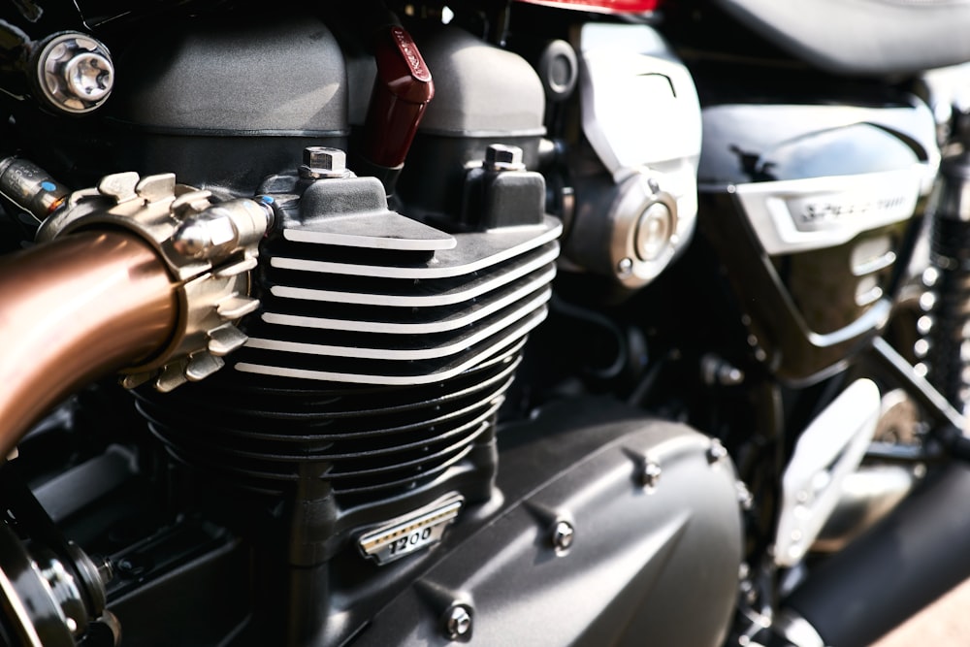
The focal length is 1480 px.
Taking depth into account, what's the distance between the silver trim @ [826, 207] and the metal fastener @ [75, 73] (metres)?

0.73m

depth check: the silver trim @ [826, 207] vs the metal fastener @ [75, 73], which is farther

the silver trim

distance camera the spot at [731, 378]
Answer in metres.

1.42m

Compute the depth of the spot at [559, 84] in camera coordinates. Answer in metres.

1.11m

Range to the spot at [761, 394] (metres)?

1.44m

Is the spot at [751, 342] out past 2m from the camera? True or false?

false

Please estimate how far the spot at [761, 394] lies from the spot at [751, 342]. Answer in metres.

0.07m

